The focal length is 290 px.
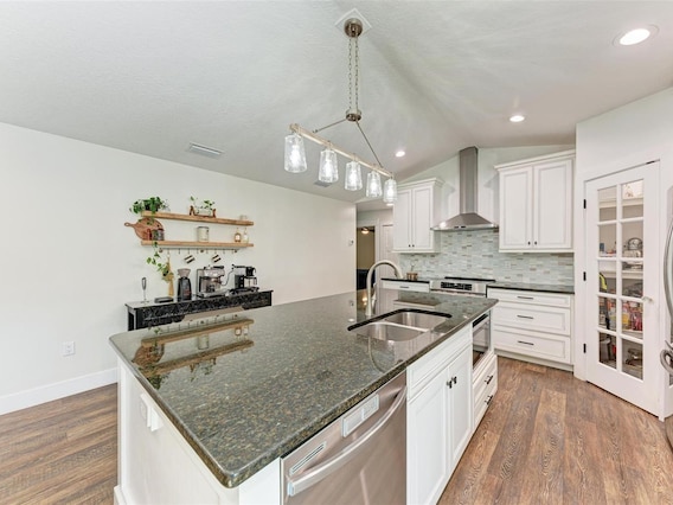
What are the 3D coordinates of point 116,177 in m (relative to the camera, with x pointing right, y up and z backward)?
(-2.25, 0.77, -3.14)

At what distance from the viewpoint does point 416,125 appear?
11.5 ft

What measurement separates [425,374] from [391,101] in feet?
8.94

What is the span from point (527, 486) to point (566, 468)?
339 mm

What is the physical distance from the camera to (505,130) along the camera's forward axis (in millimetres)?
3446

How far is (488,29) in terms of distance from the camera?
1809 mm

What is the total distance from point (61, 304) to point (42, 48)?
212 centimetres

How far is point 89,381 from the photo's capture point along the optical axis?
298 cm

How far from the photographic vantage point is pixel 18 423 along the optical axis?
7.95 feet

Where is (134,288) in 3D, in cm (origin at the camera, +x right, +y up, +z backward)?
(-215, -39, -326)

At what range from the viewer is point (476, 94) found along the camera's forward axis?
2655mm

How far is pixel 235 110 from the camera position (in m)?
2.77

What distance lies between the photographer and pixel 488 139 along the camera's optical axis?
383cm

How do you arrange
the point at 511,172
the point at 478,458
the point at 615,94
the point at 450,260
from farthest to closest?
the point at 450,260
the point at 511,172
the point at 615,94
the point at 478,458

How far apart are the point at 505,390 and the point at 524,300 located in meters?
1.16

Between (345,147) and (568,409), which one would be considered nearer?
(568,409)

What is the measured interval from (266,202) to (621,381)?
4535mm

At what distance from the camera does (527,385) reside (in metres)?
2.81

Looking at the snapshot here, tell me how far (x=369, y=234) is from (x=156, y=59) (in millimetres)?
6972

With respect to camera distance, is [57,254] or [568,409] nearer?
[568,409]

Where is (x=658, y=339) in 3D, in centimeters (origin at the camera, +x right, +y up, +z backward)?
(260, -70, -224)

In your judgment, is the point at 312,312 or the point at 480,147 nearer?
the point at 312,312

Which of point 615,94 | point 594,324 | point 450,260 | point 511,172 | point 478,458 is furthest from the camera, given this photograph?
point 450,260
